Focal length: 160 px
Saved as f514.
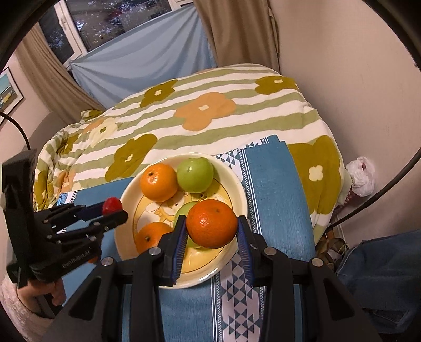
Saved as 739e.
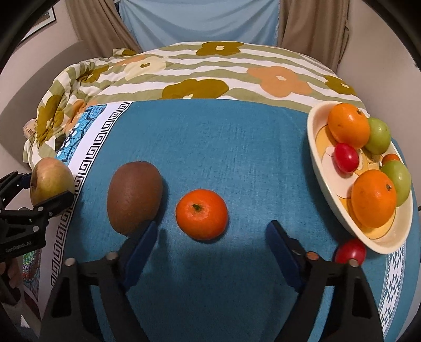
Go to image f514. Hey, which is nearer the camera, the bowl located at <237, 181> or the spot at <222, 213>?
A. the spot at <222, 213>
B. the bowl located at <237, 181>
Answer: A
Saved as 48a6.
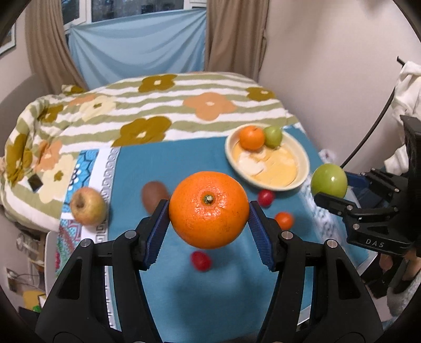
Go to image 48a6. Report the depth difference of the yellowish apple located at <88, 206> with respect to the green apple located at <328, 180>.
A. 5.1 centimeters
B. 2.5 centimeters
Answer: A
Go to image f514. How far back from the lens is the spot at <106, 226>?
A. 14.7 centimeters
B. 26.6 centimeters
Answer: A
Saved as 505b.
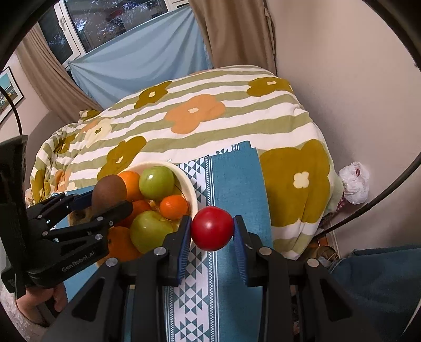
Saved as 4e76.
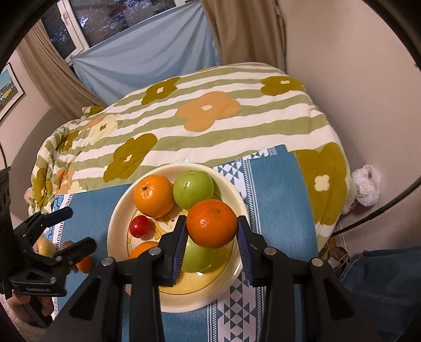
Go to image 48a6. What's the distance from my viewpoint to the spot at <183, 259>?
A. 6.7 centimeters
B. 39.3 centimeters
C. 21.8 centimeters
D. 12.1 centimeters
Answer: C
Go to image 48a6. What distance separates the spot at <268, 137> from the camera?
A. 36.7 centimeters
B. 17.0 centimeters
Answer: A
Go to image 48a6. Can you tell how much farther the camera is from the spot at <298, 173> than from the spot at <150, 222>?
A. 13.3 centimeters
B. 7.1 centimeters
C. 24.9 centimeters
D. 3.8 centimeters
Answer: C
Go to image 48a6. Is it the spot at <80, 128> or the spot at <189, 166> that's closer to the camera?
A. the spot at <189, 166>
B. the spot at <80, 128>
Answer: A
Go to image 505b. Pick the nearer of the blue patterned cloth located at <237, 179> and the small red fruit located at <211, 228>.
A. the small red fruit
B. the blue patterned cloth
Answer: A
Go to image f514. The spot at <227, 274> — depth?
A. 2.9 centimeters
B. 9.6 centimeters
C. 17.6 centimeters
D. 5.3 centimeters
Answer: C
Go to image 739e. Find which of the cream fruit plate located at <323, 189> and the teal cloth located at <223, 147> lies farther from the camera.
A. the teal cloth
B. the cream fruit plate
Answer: A
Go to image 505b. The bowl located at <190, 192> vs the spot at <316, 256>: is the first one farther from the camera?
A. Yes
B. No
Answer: B
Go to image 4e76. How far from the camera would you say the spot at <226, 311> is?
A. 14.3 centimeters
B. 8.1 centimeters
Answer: A
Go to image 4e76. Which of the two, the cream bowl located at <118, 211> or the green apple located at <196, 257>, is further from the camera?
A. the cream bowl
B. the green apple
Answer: A
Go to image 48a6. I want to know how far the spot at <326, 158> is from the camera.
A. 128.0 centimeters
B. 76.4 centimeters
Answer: B
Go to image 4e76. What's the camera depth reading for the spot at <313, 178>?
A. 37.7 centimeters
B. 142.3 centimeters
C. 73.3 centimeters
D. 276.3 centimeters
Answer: A
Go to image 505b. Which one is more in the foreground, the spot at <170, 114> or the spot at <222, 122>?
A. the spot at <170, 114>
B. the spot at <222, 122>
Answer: B
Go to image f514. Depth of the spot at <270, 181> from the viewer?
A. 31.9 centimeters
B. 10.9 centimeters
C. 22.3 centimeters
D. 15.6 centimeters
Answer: C
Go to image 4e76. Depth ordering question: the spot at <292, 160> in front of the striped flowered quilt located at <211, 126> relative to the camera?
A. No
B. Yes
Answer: B
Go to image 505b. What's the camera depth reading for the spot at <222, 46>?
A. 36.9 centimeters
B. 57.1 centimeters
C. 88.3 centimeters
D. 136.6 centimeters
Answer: C
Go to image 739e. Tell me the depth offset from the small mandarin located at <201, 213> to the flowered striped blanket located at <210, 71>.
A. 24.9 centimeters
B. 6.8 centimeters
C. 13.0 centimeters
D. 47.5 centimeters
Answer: D
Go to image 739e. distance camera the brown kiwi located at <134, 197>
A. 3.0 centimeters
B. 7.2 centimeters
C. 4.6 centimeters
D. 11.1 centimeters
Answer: D
